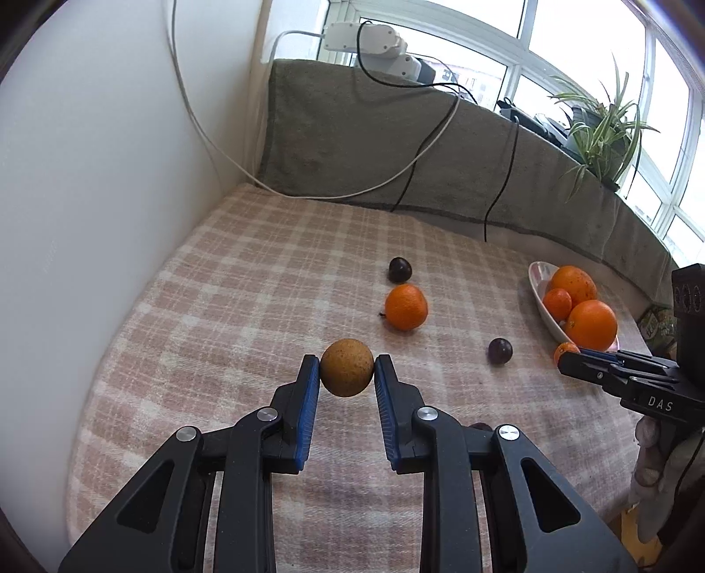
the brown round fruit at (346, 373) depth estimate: 0.111 m
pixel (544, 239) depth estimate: 0.396 m
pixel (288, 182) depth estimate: 0.378 m
